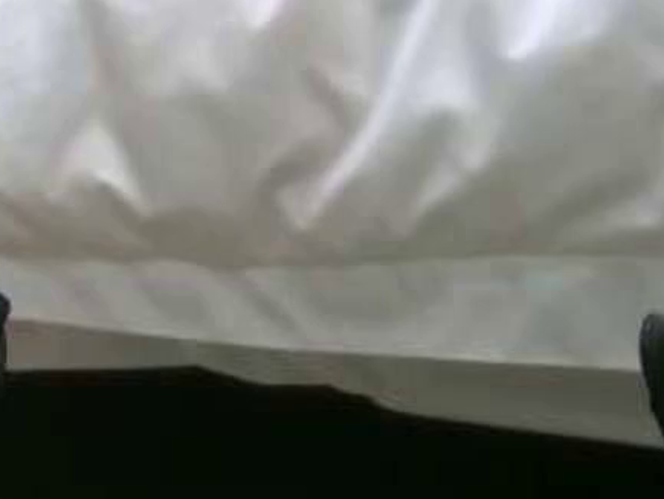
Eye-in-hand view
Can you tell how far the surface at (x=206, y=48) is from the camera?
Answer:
Roughly 15.7 inches from the viewpoint.
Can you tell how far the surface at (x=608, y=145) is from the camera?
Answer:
Roughly 14.3 inches from the viewpoint.
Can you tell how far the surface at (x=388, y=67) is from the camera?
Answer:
Roughly 15.5 inches from the viewpoint.
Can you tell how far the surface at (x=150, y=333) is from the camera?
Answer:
Roughly 16.0 inches from the viewpoint.
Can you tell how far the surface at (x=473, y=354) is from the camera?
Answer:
Roughly 15.0 inches from the viewpoint.
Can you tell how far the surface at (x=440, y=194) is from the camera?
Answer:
Roughly 14.9 inches from the viewpoint.
